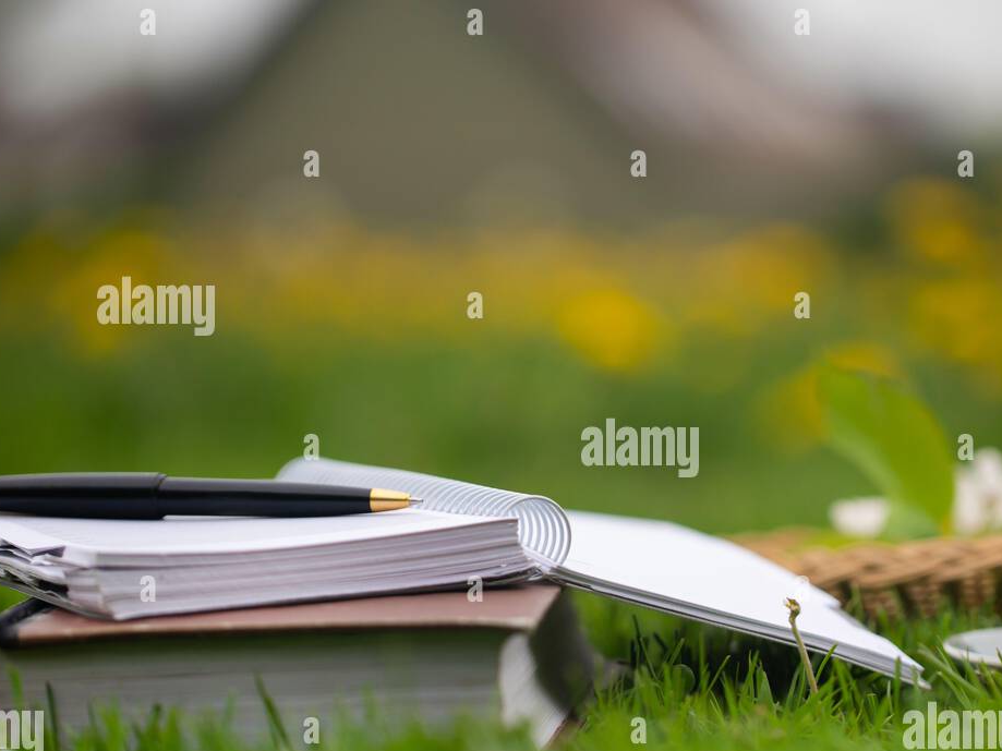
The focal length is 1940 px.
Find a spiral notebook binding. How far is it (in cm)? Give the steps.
Pixel: (455, 497)
Opposite edges: (287, 463), (568, 534)
Size in the image = sqrt((568 - 287)^2 + (534 - 463)^2) = 290 px
True size ≈ 9.7 cm
Depth = focal length * true size / size in the image = 1940 * 9.7 / 290 = 64.9 cm
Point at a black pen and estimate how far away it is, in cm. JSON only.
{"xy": [170, 497], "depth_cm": 65.1}
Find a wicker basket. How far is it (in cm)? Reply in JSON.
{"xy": [972, 561], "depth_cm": 76.6}
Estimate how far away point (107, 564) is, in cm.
58.6
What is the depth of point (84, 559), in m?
0.583
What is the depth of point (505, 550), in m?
0.618
